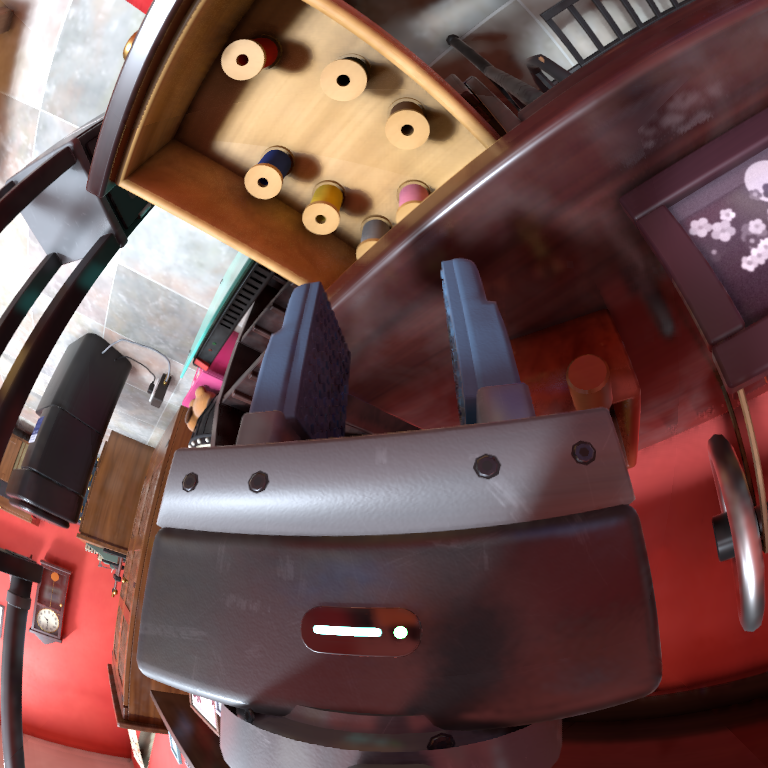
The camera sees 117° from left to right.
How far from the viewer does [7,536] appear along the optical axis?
1887mm

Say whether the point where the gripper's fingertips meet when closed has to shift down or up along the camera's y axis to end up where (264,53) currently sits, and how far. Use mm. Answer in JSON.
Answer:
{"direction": "up", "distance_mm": 165}

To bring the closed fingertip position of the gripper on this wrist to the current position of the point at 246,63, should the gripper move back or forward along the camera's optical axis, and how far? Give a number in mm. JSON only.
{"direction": "forward", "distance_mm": 29}

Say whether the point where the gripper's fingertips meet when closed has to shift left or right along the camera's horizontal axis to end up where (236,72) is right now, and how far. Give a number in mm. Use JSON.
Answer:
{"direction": "left", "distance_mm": 89}

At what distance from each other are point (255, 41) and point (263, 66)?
1.8cm

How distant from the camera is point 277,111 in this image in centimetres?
21.0

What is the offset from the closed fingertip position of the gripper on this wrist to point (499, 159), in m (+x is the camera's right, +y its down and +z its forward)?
(0.046, -0.070, 0.005)

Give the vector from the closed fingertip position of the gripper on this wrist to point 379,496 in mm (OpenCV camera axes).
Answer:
(-3, 44, -66)

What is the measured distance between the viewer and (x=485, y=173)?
139mm

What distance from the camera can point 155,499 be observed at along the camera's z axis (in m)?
1.278

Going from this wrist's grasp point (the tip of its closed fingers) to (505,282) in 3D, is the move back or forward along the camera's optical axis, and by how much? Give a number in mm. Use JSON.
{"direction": "forward", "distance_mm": 58}

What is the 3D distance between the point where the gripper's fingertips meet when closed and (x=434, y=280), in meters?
0.072

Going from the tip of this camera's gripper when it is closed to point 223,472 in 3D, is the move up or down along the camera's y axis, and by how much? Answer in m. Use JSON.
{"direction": "down", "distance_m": 0.043}

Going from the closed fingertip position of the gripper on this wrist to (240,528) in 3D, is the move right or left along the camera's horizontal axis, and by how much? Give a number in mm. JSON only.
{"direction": "left", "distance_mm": 29}

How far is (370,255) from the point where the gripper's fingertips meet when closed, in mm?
77

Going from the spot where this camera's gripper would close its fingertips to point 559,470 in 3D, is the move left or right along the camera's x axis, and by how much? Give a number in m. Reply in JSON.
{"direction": "right", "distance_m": 0.028}

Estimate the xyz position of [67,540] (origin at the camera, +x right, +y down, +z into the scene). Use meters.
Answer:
(-2.840, 1.404, 2.311)

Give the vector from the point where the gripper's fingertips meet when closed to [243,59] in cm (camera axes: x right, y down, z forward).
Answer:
(-8.8, -17.2, 2.7)

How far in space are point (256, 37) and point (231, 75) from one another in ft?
0.138

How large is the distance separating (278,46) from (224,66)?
4.4 cm
